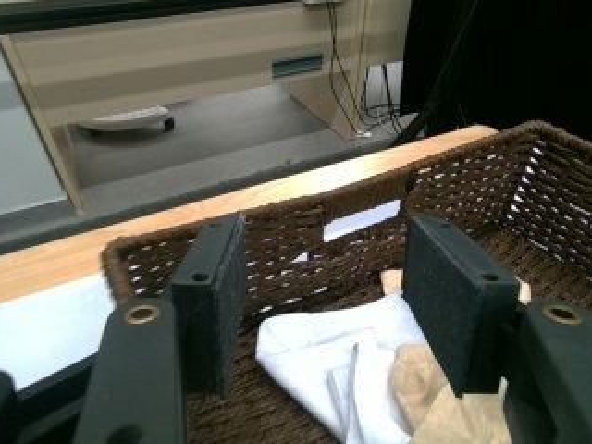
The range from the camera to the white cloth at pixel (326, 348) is 28.9cm.
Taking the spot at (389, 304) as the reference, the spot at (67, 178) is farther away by 102.1cm.
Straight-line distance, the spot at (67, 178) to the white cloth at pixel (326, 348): 136.2cm.
